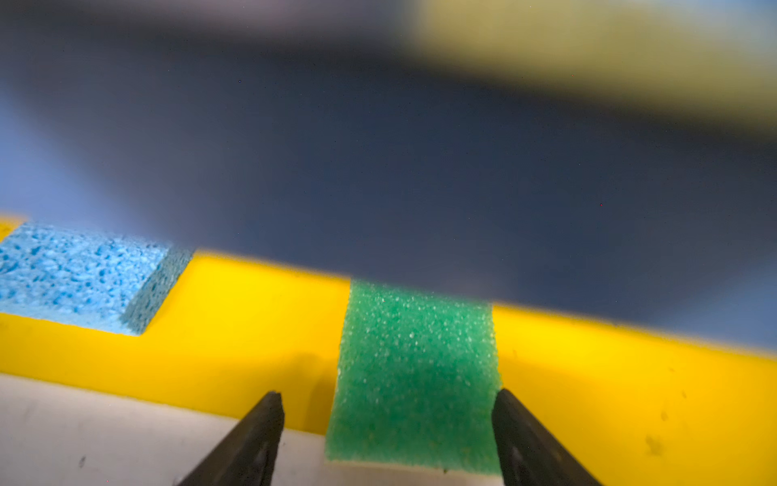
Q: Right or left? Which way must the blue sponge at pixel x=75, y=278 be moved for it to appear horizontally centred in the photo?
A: Right.
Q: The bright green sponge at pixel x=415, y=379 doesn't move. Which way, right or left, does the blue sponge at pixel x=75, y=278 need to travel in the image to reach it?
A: Right.
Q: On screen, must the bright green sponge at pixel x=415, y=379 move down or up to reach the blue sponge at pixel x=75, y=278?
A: Up.
